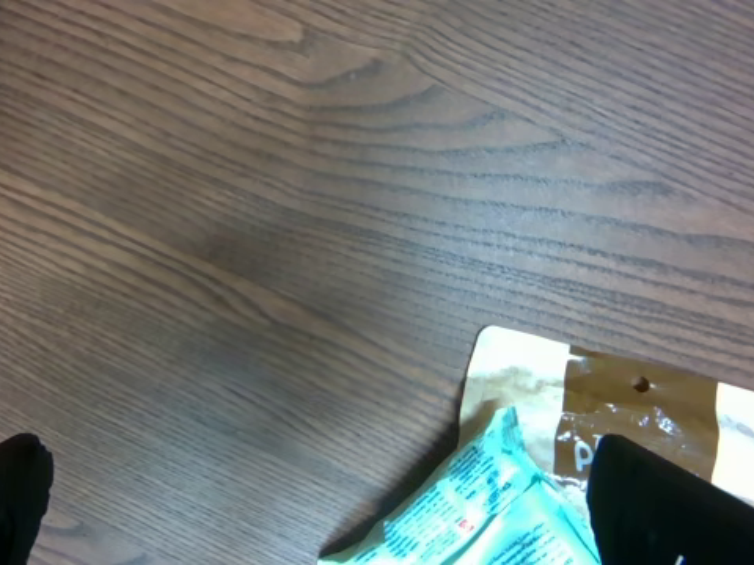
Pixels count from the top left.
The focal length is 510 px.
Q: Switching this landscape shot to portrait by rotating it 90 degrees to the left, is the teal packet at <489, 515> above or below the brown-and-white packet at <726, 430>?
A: below
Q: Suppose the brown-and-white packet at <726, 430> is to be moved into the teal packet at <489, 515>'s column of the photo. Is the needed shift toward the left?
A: yes
